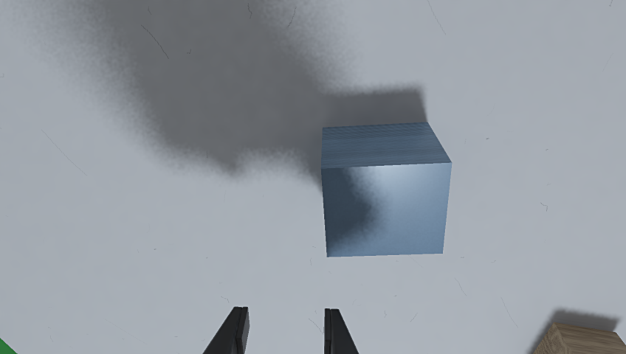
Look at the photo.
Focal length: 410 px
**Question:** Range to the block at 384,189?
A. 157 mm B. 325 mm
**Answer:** A

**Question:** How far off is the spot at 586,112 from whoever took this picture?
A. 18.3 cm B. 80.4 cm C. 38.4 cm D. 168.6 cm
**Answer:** A

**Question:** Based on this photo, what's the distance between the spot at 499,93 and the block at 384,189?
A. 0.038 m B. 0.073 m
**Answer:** B

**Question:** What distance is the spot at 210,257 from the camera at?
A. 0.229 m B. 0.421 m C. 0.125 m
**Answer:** A

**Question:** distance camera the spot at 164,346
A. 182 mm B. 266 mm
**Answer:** B

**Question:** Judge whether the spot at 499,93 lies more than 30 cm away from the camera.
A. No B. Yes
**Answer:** A

